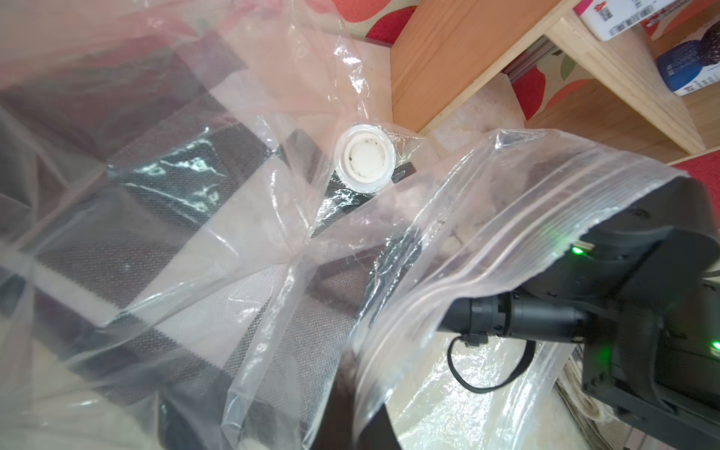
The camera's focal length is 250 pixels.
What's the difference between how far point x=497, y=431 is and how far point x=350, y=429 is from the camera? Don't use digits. Twenty-six centimetres
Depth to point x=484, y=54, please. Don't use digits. Twenty-five centimetres
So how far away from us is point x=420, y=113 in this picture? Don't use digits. Thirty-three centimetres
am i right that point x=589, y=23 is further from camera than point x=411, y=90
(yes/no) No
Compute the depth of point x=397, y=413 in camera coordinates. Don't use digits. Twenty-seven centimetres
